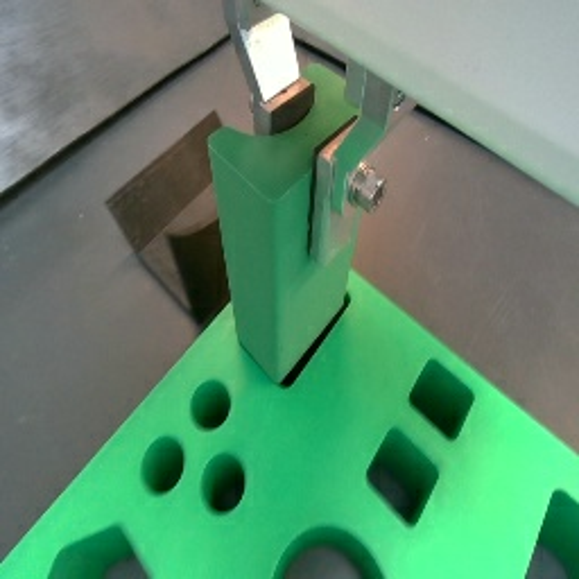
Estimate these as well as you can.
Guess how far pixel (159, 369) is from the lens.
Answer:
About 10.0 in
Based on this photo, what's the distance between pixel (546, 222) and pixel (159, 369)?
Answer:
About 13.0 in
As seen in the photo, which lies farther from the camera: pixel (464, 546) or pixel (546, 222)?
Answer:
Pixel (546, 222)
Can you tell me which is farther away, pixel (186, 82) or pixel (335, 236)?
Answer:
Pixel (186, 82)
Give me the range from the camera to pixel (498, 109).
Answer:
About 2.4 in
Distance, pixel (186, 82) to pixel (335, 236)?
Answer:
About 14.1 in
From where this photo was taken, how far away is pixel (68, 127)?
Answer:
About 14.2 in
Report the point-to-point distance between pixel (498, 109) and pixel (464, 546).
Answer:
About 5.8 in
